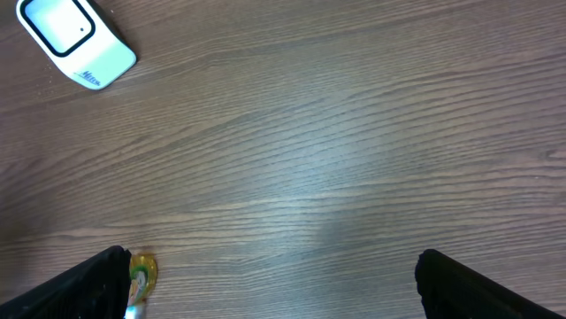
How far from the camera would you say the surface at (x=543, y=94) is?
Approximately 34 cm.
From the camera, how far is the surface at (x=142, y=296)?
The surface at (x=142, y=296) sits about 38 cm away.
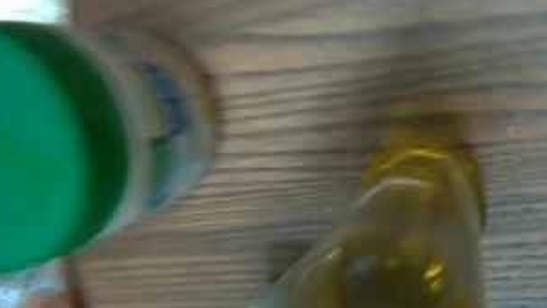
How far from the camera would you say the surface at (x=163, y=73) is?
Approximately 20 cm.
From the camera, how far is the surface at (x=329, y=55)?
The surface at (x=329, y=55) sits about 21 cm away.
